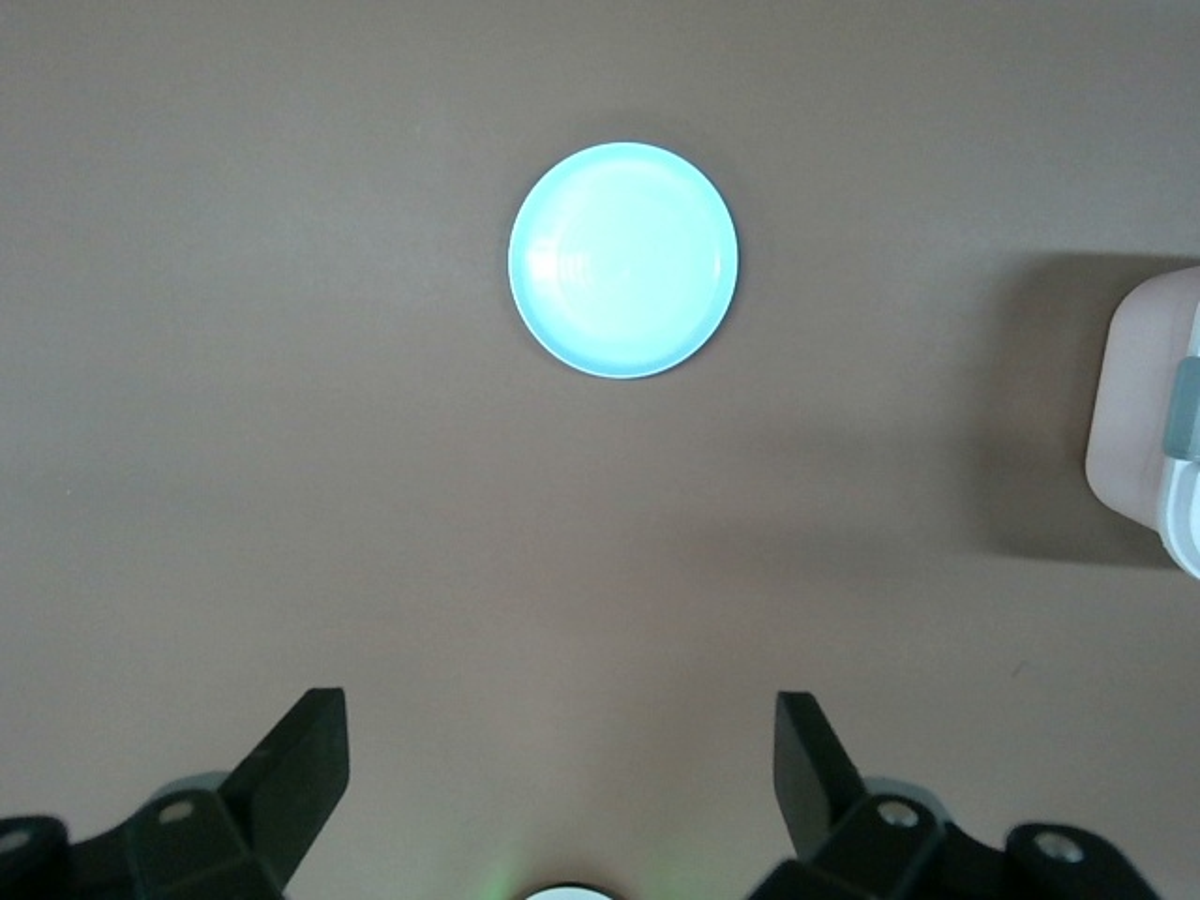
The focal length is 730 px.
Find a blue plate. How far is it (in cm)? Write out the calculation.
Position in the image: (623, 252)
Opposite edges: (540, 342), (704, 179)
Size in pixels = sqrt((704 - 540)^2 + (342 - 179)^2) = 231 px
Real size ≈ 18.4 cm
Distance from the camera = focal length * real size / size in pixels = 730 * 18.4 / 231 = 58.1 cm
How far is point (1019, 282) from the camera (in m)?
0.59
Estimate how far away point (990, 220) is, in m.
0.58
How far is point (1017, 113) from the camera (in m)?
0.57
